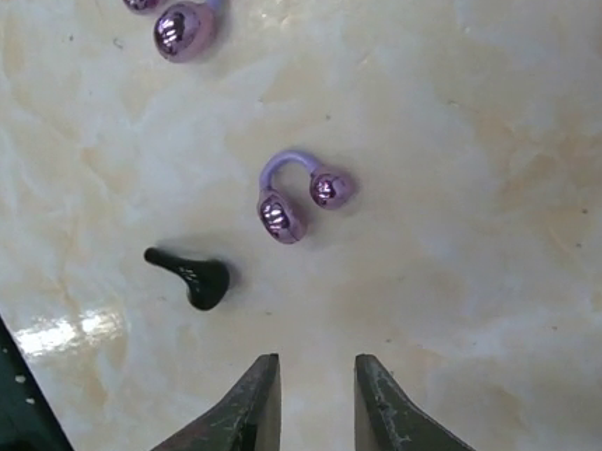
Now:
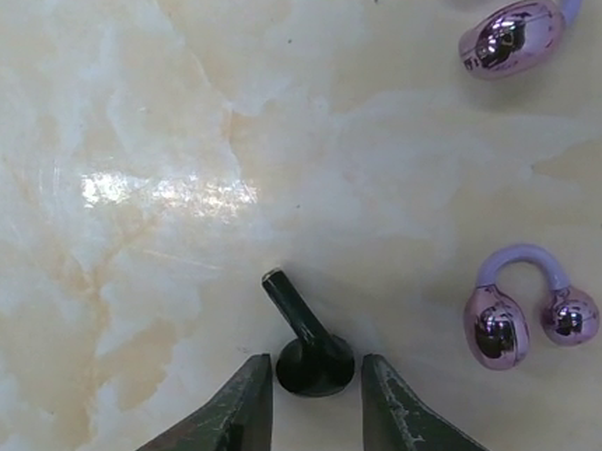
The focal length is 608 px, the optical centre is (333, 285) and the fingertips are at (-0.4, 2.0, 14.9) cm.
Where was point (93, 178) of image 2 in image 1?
[33, 222]
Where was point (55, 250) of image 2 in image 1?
[34, 275]
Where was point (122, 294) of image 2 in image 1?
[80, 288]
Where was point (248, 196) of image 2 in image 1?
[114, 196]
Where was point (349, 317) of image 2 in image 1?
[211, 253]
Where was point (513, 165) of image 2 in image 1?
[249, 105]
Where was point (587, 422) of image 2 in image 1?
[406, 265]
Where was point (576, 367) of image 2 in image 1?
[369, 224]
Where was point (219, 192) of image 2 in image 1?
[98, 201]
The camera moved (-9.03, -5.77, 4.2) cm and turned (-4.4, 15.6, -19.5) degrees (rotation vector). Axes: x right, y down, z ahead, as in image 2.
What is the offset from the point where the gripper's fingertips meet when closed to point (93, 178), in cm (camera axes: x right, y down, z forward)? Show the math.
Same point in image 1: (33, 222)
Lens distortion: small
Without the rotation = (33, 222) rotated by (4.4, -15.6, 19.5) degrees = (-158, 8)
Shift in x = -158 - 93 = -251 px
Pixels from centre = -158 - 333 = -491 px
Depth = (focal length · move right - pixels from centre · move ahead) / shift = (608 · (-9.03) - (-491) · 4.2) / (-251) = (-5490.24 - (-2062.2)) / (-251) = -3428.04 / (-251) = 13.7 cm
Right of the camera = (x - centre x) · depth / focal length = (93 - 333) · 13.7 / 608 = -5.4 cm
Down from the camera = (y - centre y) · depth / focal length = (178 - 285) · 13.7 / 608 = -2.4 cm
Offset = (right, down, depth) - fingertips = (-5.4, -2.4, 13.7) - (-0.4, 2.0, 14.9) = (-5.0, -4.4, -1.2) cm
Is that point where the fingertips would close? no
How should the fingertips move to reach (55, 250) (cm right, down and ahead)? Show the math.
Same point in image 1: (34, 275)
Lens distortion: small
Without the rotation = (34, 275) rotated by (4.4, -15.6, 19.5) degrees = (-177, 69)
Shift in x = -177 - 55 = -232 px
Pixels from centre = -177 - 333 = -510 px
Depth = (focal length · move right - pixels from centre · move ahead) / shift = (608 · (-9.03) - (-510) · 4.2) / (-232) = (-5490.24 - (-2142)) / (-232) = -3348.24 / (-232) = 14.4 cm
Right of the camera = (x - centre x) · depth / focal length = (55 - 333) · 14.4 / 608 = -6.6 cm
Down from the camera = (y - centre y) · depth / focal length = (250 - 285) · 14.4 / 608 = -0.8 cm
Offset = (right, down, depth) - fingertips = (-6.6, -0.8, 14.4) - (-0.4, 2.0, 14.9) = (-6.2, -2.8, -0.5) cm
Is that point where the fingertips would close? no
